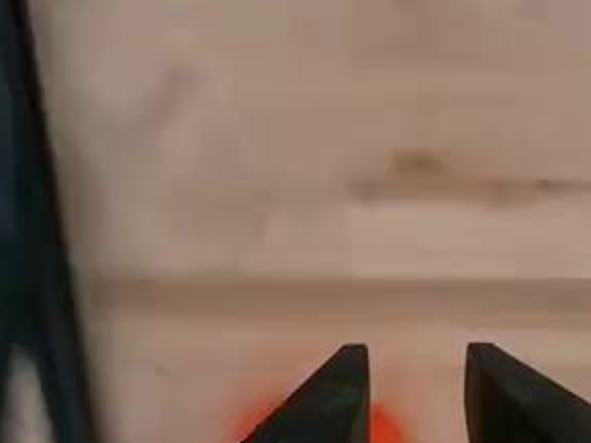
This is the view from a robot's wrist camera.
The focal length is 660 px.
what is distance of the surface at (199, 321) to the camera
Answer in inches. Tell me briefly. I'd estimate 13.3 inches.
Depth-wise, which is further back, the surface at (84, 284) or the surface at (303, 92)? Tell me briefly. The surface at (84, 284) lies farther out.
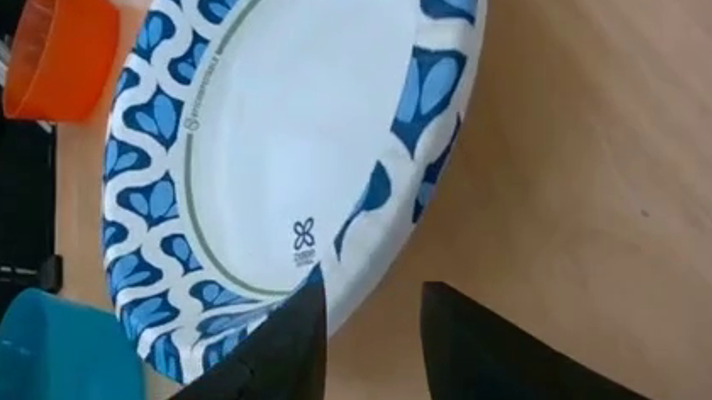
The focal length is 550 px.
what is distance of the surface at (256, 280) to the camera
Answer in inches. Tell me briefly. I'd estimate 7.4 inches.
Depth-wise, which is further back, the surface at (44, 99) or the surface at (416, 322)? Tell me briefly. The surface at (44, 99) lies farther out.
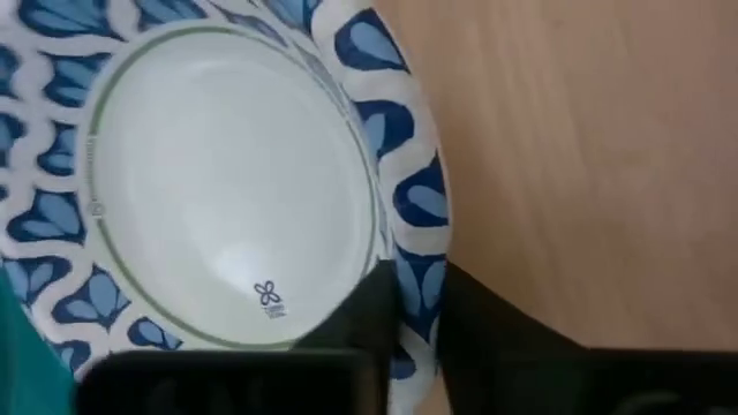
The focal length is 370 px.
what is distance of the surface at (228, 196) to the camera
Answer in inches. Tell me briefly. I'd estimate 6.1 inches.
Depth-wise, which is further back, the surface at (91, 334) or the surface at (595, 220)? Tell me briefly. The surface at (91, 334) lies farther out.
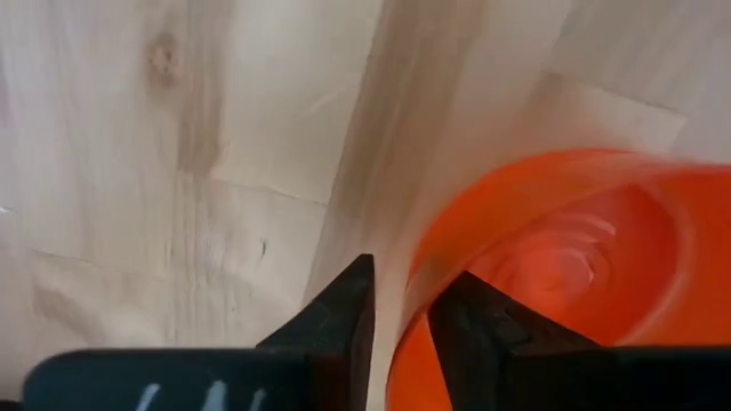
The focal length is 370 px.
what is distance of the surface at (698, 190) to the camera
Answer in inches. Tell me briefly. I'd estimate 4.5 inches.
